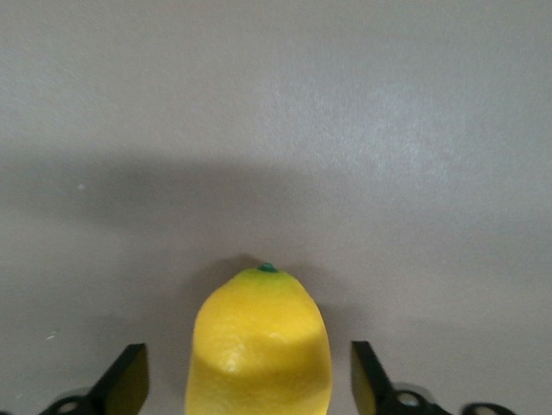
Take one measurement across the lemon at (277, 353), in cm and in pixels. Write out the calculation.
Actual size ~ 5.7 cm
Edge pixels: (192, 353), (329, 353)
Size in pixels = 329 - 192 = 137 px
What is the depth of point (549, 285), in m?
0.19
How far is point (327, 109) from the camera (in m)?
0.18
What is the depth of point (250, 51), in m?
0.18
